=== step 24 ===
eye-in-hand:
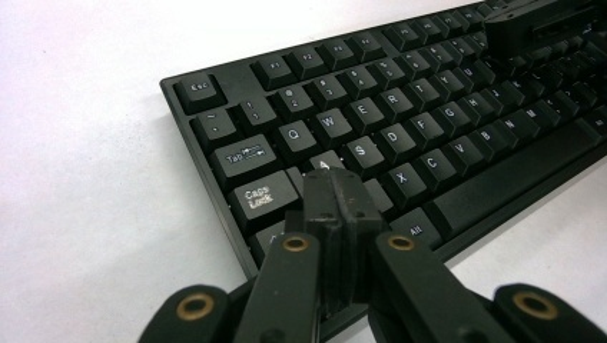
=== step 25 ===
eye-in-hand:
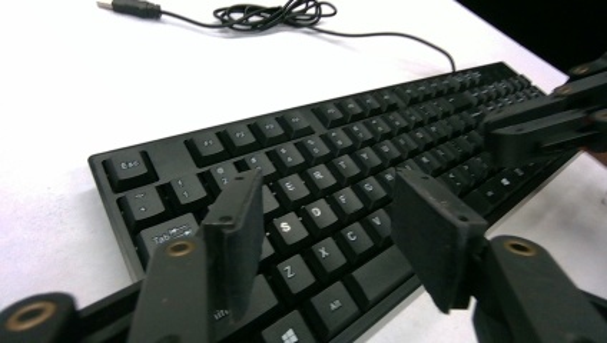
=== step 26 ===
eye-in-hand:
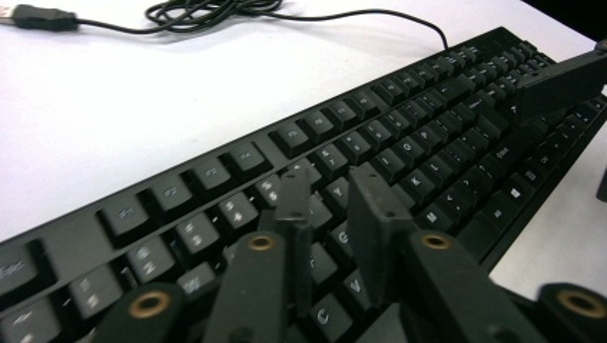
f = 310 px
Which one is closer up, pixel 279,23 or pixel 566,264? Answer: Pixel 566,264.
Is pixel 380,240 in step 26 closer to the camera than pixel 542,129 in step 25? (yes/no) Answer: Yes.
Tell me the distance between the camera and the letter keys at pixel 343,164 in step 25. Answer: 18.1cm.
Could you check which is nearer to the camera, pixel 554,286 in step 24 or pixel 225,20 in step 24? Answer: Pixel 554,286 in step 24.
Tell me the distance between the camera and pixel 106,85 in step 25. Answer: 19.6cm.
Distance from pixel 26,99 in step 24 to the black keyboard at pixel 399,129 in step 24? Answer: 17.9cm.
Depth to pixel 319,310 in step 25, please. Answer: 12.9cm.
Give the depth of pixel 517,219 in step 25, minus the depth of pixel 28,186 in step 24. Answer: 10.2cm.
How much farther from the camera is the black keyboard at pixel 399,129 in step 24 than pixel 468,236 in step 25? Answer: 7.6cm.
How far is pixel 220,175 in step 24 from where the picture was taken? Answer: 12.3cm.
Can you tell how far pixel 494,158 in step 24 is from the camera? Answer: 15.1cm.
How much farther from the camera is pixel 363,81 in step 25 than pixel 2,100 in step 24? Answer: 14.2cm.
